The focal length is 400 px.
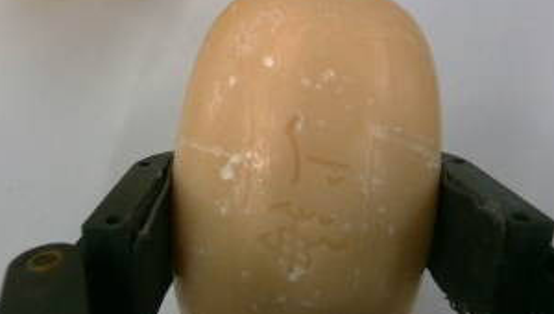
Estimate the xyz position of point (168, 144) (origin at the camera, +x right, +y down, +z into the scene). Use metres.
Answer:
(-0.039, -0.004, 0.143)

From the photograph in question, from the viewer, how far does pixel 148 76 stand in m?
0.144

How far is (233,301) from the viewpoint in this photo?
0.253ft

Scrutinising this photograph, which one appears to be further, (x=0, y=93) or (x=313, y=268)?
(x=0, y=93)

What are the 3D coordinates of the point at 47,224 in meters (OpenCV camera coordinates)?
(-0.082, 0.024, 0.140)

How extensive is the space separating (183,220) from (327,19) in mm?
50

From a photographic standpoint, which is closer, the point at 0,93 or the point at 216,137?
the point at 216,137

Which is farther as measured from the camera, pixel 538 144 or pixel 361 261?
pixel 538 144

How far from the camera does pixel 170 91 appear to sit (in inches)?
5.67

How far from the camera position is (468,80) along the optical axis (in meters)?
0.150

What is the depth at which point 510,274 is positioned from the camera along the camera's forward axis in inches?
2.77

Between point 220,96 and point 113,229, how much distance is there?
3.1 centimetres

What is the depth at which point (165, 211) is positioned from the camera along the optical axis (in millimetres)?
83

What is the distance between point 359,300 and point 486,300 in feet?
0.074

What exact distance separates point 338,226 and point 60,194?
11.1 centimetres

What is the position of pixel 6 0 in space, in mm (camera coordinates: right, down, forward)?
(-101, -58, 144)

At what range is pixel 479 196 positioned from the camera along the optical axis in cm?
7.7

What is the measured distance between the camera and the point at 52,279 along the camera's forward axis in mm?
61

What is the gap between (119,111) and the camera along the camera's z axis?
143 millimetres

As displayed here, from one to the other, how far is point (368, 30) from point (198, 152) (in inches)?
1.61

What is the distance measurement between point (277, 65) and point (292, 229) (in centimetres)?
3.0
